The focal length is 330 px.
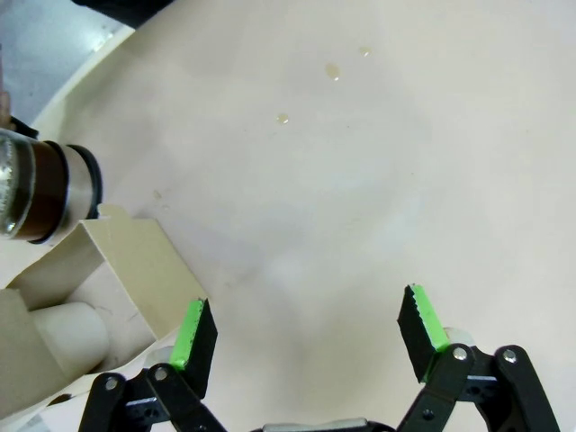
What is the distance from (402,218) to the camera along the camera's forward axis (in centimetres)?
24.9

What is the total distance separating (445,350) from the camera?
9.1 centimetres

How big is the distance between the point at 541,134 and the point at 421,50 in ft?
0.507

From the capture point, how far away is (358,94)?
26.6 centimetres

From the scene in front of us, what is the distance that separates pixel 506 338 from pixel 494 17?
35.9cm

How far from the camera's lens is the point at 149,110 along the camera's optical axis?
0.273 metres

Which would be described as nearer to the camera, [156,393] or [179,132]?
[156,393]

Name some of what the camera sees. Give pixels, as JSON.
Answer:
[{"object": "coffee jug", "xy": [40, 193]}, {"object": "carrier", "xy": [118, 271]}]

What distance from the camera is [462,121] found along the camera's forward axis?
0.259 metres

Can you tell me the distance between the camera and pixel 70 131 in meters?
0.276

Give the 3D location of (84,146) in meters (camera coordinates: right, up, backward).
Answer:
(-0.189, 0.074, -0.270)

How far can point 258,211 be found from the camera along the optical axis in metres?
0.255

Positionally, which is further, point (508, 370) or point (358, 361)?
point (358, 361)

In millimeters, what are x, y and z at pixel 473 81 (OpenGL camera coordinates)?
(192, 141, -264)

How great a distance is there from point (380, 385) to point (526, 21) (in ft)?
1.514

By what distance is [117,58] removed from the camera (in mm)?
285

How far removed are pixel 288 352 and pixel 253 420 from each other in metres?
0.067
